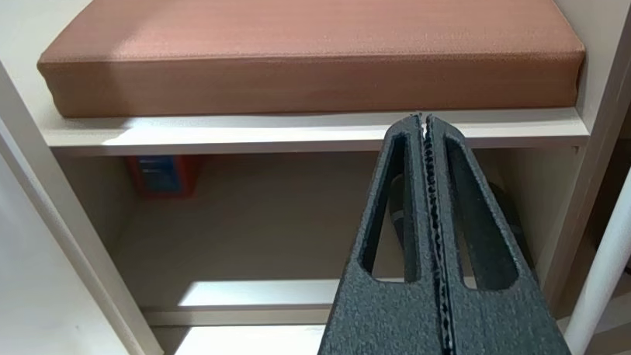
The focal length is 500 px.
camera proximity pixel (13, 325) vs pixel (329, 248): pixel (13, 325)
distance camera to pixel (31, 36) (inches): 35.3
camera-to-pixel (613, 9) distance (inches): 19.8
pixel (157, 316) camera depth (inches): 36.3
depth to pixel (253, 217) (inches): 40.8
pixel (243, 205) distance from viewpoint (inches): 41.8
